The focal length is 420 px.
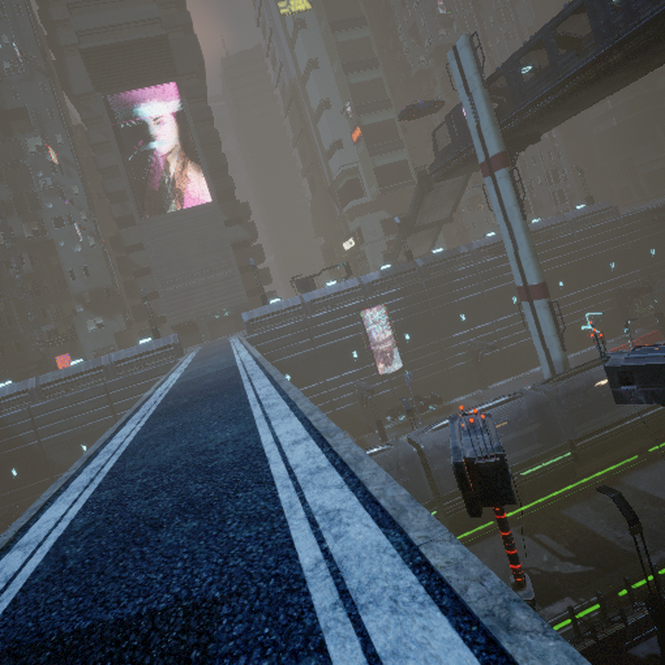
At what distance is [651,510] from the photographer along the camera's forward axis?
2266 cm

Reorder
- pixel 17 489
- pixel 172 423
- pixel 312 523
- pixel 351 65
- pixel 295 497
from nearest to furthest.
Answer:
pixel 312 523, pixel 295 497, pixel 172 423, pixel 17 489, pixel 351 65

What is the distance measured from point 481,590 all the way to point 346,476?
2.18m

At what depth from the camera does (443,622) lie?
2622mm

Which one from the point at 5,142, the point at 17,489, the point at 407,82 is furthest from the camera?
the point at 407,82

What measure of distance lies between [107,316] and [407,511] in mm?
48934

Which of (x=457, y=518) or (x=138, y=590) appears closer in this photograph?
(x=138, y=590)

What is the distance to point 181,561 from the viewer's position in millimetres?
3932

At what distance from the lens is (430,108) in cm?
3833

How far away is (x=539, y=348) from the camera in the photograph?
30.7m

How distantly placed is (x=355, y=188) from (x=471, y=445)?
54560 mm

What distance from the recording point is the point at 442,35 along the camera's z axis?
57874mm

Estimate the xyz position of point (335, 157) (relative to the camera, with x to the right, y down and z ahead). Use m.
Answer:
(0.35, -25.70, 59.30)

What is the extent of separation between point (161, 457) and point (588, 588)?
1874 centimetres

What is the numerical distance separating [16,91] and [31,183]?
33.9 ft

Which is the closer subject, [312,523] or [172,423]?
[312,523]

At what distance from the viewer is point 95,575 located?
13.4 ft

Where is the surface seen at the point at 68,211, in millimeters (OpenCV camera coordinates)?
(-29576, -13509, 43468)

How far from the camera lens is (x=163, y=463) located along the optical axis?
699cm

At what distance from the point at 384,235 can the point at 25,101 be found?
46.8 meters

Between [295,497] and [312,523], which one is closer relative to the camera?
[312,523]

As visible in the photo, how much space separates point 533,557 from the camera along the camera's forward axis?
21.6 m

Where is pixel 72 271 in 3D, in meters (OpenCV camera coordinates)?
(-29.12, -6.81, 43.97)
